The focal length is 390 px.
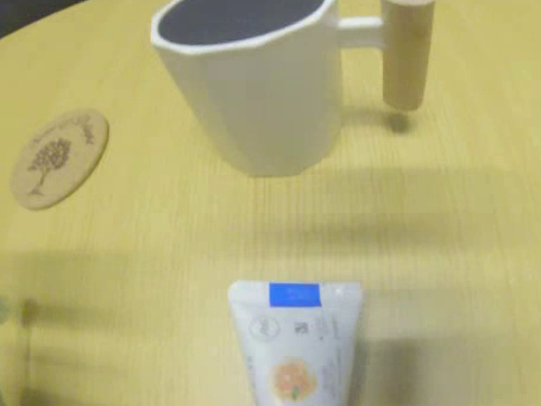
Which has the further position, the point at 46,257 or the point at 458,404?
the point at 46,257

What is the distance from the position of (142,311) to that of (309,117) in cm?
13.0

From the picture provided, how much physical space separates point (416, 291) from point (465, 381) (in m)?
0.051

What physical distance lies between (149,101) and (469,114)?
0.207 m

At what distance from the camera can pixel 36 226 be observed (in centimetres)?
22.3

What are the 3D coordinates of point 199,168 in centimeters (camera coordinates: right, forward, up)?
(-4.0, 22.0, 2.3)

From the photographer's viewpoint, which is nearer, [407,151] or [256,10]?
[256,10]

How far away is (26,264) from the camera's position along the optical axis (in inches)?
8.23

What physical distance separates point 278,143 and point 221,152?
39mm

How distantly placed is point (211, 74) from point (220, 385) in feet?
0.474

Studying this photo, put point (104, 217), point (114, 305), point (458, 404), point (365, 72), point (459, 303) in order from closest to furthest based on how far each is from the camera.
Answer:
point (458, 404) → point (459, 303) → point (114, 305) → point (104, 217) → point (365, 72)

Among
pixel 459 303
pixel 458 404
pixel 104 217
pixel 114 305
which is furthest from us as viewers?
pixel 104 217

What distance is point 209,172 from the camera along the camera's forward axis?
0.217 meters

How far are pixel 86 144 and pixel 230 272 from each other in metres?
0.151

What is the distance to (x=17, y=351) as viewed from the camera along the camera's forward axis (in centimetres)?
17.9

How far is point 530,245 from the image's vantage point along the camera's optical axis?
0.164 m

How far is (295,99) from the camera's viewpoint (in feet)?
0.507

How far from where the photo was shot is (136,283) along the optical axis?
0.188m

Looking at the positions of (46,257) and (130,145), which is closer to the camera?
(46,257)

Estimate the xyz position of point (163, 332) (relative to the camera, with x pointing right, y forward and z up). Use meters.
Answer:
(-0.052, 0.172, -0.067)

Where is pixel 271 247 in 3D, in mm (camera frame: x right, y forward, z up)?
(1, 186, -23)

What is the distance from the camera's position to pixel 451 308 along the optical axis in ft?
0.508

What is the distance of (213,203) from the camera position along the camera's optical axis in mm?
205
